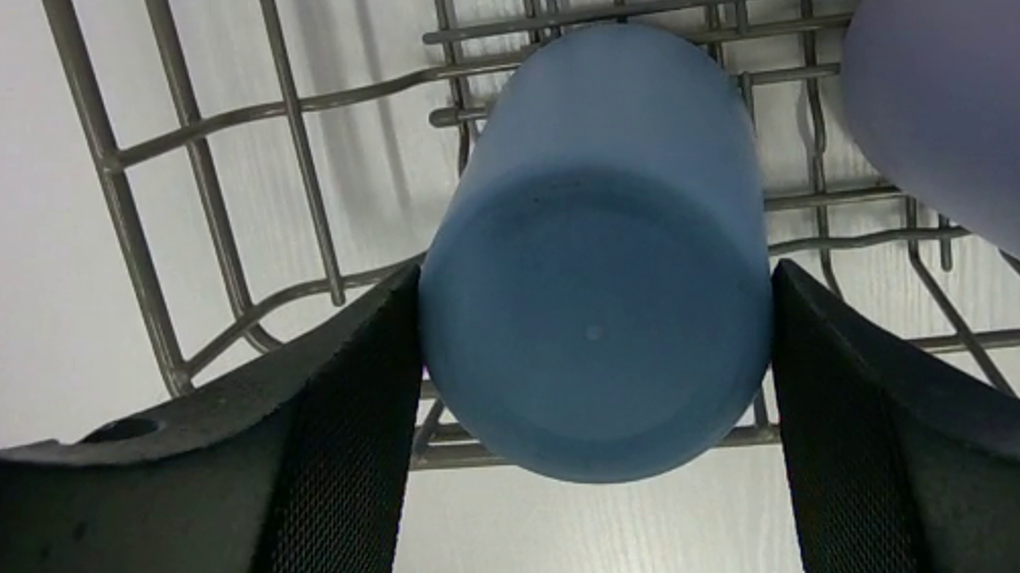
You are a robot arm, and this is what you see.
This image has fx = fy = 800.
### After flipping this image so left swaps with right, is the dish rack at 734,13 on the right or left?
left

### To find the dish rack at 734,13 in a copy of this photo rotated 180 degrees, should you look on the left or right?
left

